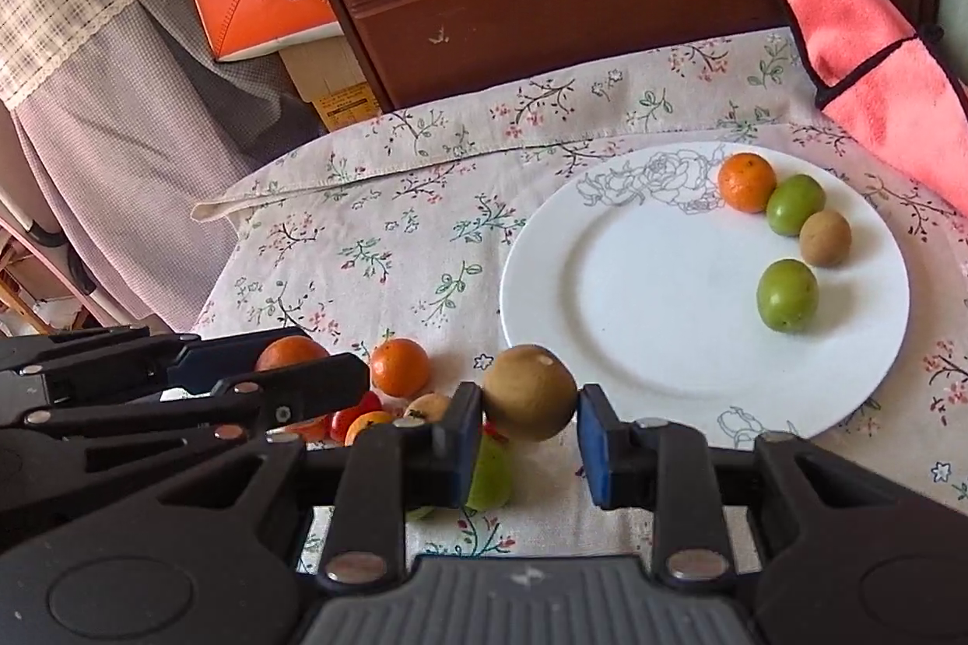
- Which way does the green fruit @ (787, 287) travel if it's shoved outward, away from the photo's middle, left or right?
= right
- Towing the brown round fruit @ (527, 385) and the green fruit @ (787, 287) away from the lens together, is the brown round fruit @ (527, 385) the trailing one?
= yes
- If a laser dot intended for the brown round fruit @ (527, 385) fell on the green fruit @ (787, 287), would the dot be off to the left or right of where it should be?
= right
